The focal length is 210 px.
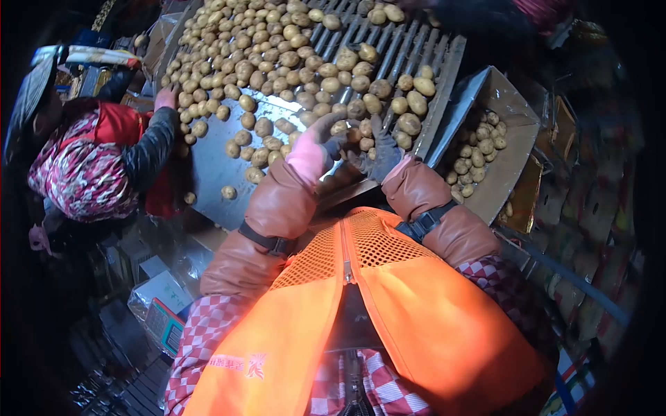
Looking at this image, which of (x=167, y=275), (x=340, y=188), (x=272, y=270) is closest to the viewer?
(x=272, y=270)

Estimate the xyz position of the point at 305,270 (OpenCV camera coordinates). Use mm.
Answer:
(-26, 89, 260)

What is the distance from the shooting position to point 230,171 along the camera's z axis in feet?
1.939

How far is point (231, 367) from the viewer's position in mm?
135

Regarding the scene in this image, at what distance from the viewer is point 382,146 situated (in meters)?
0.382

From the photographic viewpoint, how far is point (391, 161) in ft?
1.240

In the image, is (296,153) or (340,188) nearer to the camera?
(296,153)

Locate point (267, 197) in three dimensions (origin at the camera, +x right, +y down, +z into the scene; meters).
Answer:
(-0.085, -0.005, 0.305)

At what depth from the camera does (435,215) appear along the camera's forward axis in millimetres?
328

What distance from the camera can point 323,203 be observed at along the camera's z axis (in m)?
0.521

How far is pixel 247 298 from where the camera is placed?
0.274 meters

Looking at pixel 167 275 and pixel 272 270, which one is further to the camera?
pixel 167 275

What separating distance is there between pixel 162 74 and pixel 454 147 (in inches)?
43.73

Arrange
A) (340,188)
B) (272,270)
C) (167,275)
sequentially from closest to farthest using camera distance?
(272,270) < (340,188) < (167,275)

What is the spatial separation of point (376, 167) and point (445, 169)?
0.361 metres

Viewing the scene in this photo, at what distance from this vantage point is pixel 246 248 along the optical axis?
0.302 meters

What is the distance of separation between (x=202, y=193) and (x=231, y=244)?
16.74 inches

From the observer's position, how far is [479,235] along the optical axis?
26.4 centimetres

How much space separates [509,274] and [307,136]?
0.367 meters

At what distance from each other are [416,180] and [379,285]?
0.218 m

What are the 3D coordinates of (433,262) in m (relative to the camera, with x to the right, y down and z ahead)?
(0.121, 0.069, 0.210)

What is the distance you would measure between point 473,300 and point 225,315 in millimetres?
284
